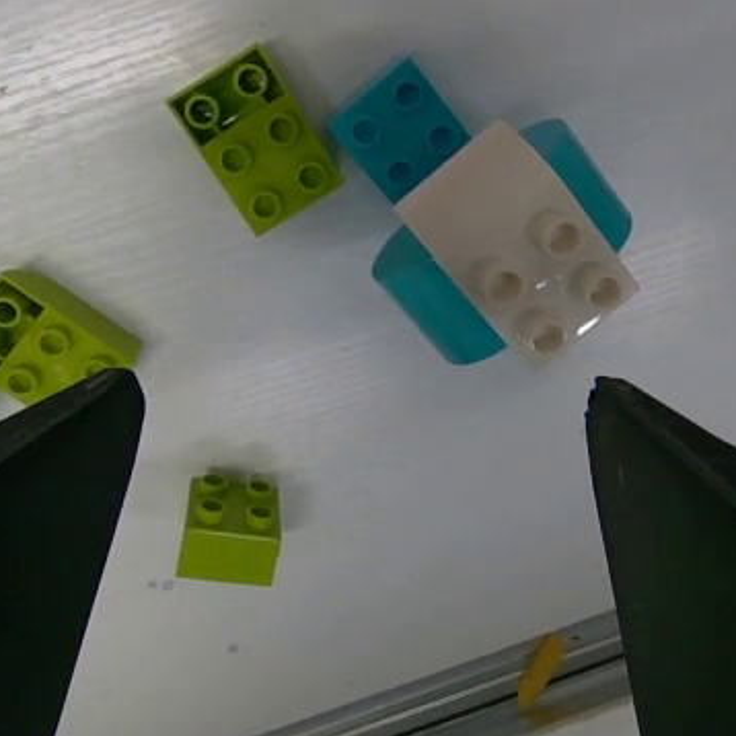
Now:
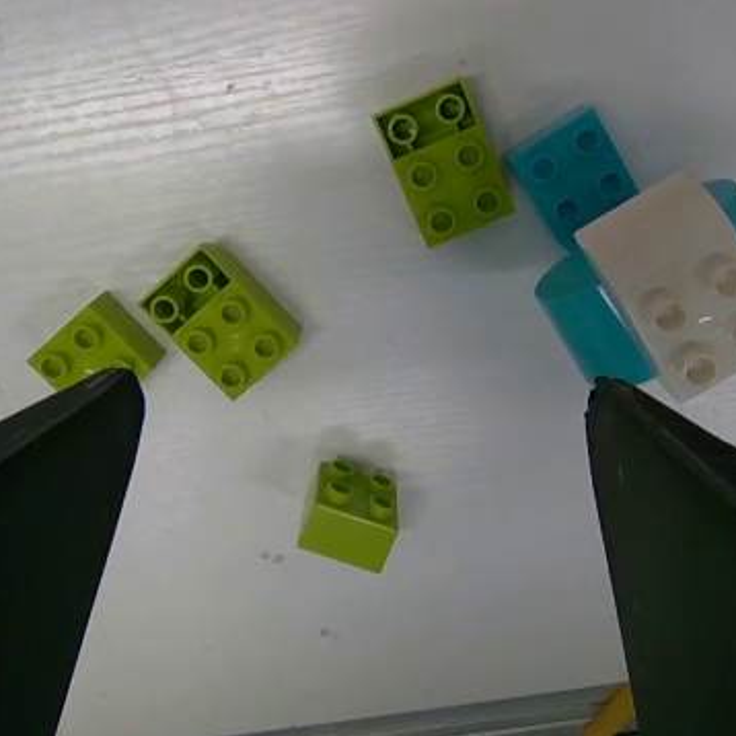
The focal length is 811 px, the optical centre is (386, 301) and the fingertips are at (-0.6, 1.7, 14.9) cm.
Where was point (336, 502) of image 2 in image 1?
[209, 522]
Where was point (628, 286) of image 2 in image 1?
[455, 260]
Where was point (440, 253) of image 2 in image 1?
[272, 240]
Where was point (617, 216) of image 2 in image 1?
[434, 184]
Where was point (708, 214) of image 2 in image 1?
[529, 168]
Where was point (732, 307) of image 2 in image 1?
[570, 264]
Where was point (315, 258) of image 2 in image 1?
[140, 264]
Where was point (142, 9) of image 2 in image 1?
out of view
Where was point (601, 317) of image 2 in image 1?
[442, 292]
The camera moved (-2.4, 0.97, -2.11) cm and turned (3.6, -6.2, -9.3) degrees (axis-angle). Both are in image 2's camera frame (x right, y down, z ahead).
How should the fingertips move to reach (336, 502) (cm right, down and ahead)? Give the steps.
Same point in image 1: (209, 522)
Lens distortion: small
With the camera's turn undone = (209, 522) rotated by (-3.6, 6.2, 9.3) degrees = (259, 548)
Shift in x = 259 - 336 = -77 px
Pixels from centre = 259 - 386 = -127 px
Depth = (focal length · move right - pixels from centre · move ahead) / shift = (811 · (-2.4) - (-127) · (-2.11)) / (-77) = (-1946.4 - 267.97) / (-77) = -2214.37 / (-77) = 28.8 cm
Right of the camera = (x - centre x) · depth / focal length = (336 - 386) · 28.8 / 811 = -1.8 cm
Down from the camera = (y - centre y) · depth / focal length = (502 - 301) · 28.8 / 811 = 7.1 cm
From the fingertips = (right, down, depth) - fingertips = (-1.8, 7.1, 28.8) - (-0.6, 1.7, 14.9) = (-1.2, 5.4, 13.9) cm
Between the fingers? no
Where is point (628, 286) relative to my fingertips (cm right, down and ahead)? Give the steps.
Same point in image 1: (455, 260)
Lens distortion: small
With the camera's turn undone = (455, 260) rotated by (-3.6, 6.2, 9.3) degrees = (546, 330)
Shift in x = 546 - 628 = -82 px
Pixels from centre = 546 - 386 = 160 px
Depth = (focal length · move right - pixels from centre · move ahead) / shift = (811 · (-2.4) - 160 · (-2.11)) / (-82) = (-1946.4 - (-337.6)) / (-82) = -1608.8 / (-82) = 19.6 cm
Right of the camera = (x - centre x) · depth / focal length = (628 - 386) · 19.6 / 811 = 5.8 cm
Down from the camera = (y - centre y) · depth / focal length = (286 - 301) · 19.6 / 811 = -0.4 cm
From the fingertips = (right, down, depth) - fingertips = (5.8, -0.4, 19.6) - (-0.6, 1.7, 14.9) = (6.4, -2.1, 4.7) cm
Between the fingers? no
